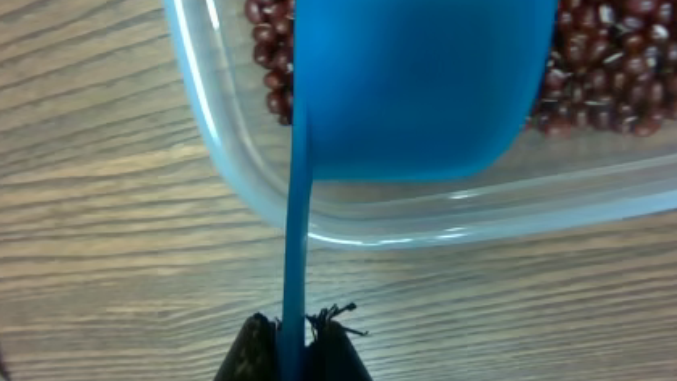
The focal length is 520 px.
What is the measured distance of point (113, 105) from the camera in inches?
7.84

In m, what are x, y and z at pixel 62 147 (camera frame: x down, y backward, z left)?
(-0.017, -0.206, 0.113)

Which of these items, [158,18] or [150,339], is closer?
[158,18]

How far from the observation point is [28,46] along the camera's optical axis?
0.628 feet

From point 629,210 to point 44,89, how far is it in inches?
8.00

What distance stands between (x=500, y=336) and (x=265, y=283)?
10.2 centimetres

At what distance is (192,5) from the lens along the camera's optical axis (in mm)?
116

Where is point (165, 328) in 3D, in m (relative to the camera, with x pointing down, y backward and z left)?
(0.062, -0.236, 0.078)

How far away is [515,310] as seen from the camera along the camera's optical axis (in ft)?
0.737

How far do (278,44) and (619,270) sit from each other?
0.162 meters

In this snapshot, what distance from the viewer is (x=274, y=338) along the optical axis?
0.082 meters

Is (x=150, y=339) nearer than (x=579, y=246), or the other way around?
(x=579, y=246)

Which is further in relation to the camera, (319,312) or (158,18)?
(319,312)

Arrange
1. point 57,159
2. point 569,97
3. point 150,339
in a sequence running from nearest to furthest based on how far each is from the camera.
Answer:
point 569,97
point 57,159
point 150,339

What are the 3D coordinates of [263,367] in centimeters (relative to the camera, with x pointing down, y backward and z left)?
(2.4, -7.2, 1.0)

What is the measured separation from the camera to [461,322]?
0.228 m

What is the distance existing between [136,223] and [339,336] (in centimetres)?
15.9

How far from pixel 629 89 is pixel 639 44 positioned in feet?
0.042

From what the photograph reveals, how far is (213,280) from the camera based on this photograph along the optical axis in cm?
22.6

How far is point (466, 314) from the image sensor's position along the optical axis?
226 millimetres

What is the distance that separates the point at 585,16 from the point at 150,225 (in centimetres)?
17.6

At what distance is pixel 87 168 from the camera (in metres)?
0.209

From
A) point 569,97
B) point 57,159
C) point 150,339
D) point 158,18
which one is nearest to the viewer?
point 569,97
